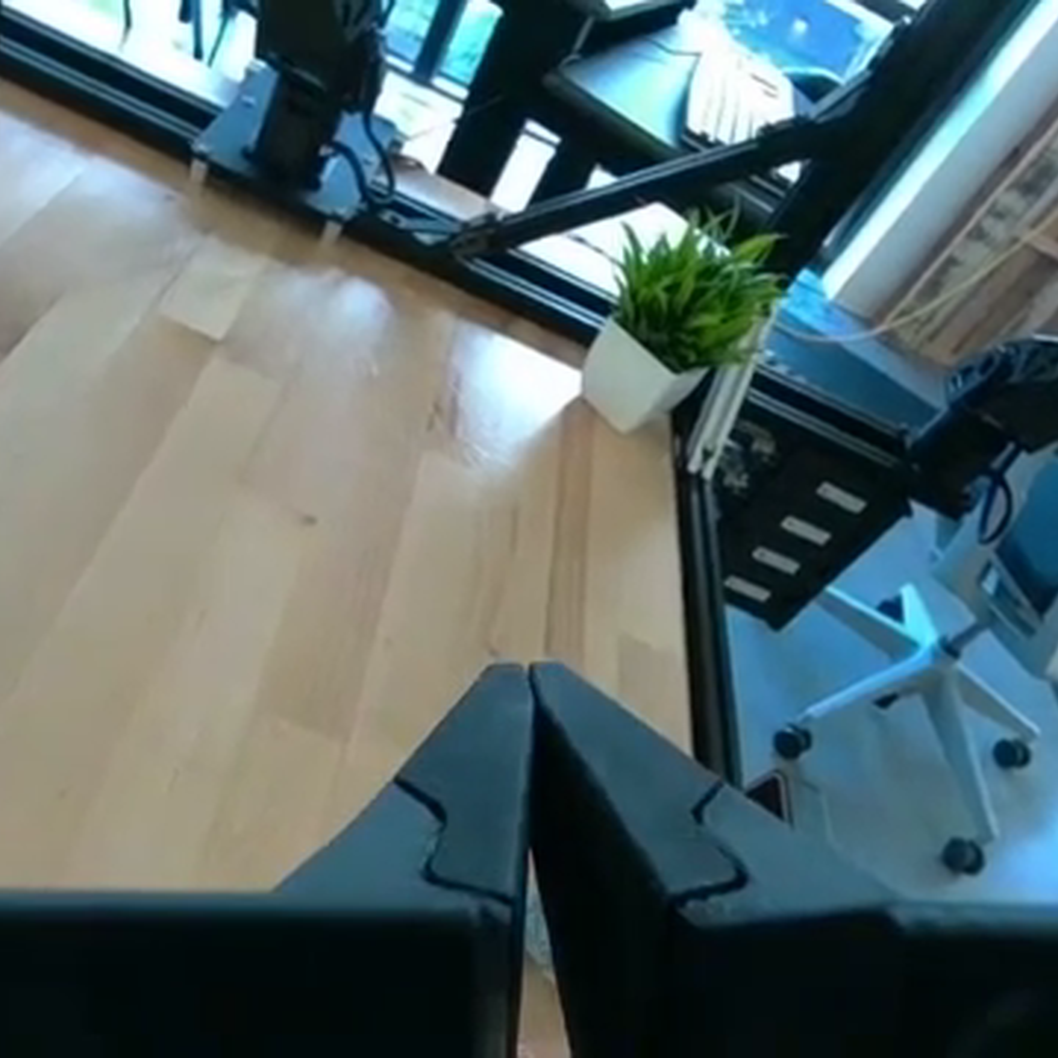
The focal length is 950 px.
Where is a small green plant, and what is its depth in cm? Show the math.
Position in the image: (700, 292)
Endpoints: (619, 305), (779, 282)
Size in the image = sqrt((779 - 619)**2 + (305 - 282)**2) = 162 px
Physical size ~ 10.7 cm
Distance from the camera = focal length * physical size / size in the image = 950 * 10.7 / 162 = 62.7 cm
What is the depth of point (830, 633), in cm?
213.2
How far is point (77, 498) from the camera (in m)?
0.472
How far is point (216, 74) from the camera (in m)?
0.802
